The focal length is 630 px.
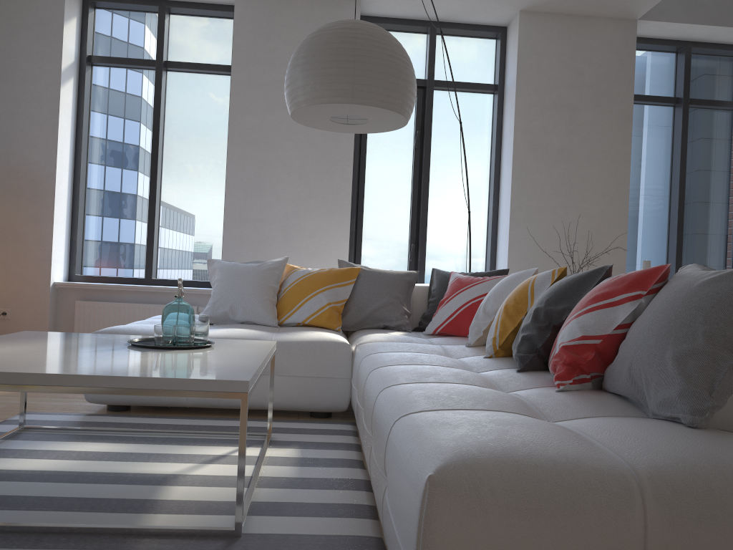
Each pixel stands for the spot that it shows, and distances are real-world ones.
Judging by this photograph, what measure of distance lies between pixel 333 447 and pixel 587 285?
1.25 metres

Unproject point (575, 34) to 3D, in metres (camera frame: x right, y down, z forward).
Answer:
(1.72, -1.98, 5.23)

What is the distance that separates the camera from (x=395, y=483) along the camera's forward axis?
1.36m

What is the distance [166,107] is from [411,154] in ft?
7.05

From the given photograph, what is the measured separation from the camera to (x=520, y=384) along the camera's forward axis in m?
2.10

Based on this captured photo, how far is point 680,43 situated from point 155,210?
15.8 ft

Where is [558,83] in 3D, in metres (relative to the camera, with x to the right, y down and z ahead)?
(1.58, -1.57, 5.22)

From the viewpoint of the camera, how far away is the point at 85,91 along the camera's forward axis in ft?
17.4

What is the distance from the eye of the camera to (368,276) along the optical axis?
401 centimetres

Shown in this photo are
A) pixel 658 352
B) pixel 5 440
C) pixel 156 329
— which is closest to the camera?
pixel 658 352

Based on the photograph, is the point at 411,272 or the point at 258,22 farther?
the point at 258,22

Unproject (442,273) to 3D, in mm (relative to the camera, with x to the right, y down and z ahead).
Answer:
(498, -7, 4146)

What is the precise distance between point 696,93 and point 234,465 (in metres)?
5.42

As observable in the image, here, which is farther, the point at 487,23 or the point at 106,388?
the point at 487,23

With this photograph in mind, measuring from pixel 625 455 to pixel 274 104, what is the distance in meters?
4.34

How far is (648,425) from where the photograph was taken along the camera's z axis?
1.45 meters

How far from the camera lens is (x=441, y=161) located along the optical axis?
18.4 ft

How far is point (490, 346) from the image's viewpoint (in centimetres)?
271

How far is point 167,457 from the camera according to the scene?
2460 millimetres

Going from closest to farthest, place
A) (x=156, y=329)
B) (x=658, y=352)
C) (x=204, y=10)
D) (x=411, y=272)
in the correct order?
1. (x=658, y=352)
2. (x=156, y=329)
3. (x=411, y=272)
4. (x=204, y=10)

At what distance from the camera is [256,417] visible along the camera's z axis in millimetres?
3295

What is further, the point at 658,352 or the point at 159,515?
the point at 159,515

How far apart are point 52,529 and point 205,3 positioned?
4.72 m
